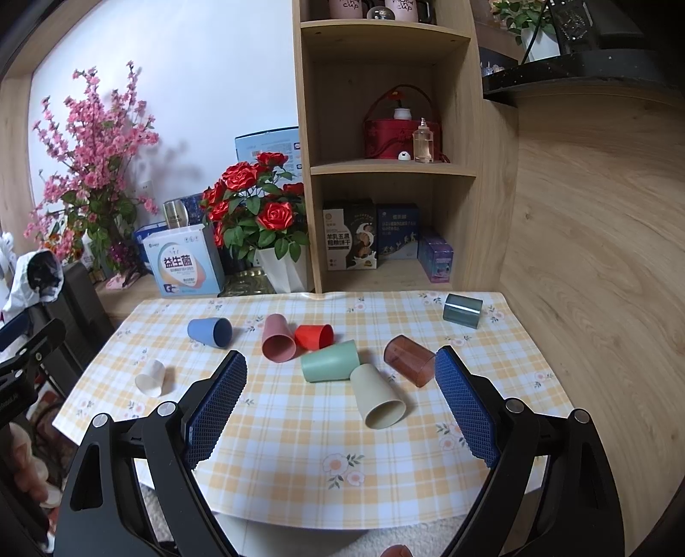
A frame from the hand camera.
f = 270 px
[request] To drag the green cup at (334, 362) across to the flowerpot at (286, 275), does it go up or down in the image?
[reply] Up.
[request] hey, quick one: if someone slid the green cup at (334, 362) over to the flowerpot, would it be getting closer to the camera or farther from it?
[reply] Farther.
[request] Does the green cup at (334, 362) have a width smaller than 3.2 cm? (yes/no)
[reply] No.
